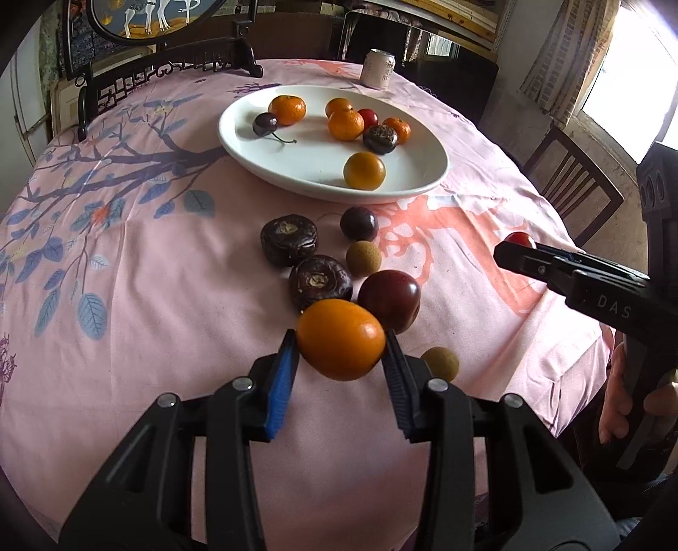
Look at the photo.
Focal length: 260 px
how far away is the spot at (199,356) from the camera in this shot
13.1 cm.
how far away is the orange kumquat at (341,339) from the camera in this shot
10.3 cm.
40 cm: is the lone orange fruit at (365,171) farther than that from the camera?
Nope.
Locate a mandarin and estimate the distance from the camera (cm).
(287,109), 25.1 cm
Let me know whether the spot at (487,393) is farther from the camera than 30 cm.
Nope.
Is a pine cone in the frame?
Nope.
